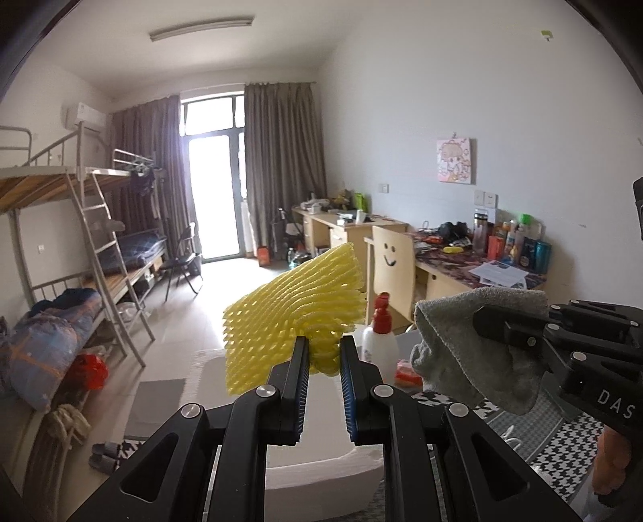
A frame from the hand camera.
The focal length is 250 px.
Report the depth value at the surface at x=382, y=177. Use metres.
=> 2.157 metres.
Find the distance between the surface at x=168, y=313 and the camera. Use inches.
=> 84.1 inches.
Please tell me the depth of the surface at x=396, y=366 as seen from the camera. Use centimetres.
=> 32.7 centimetres.
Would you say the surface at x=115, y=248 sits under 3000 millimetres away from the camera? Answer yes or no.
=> Yes.
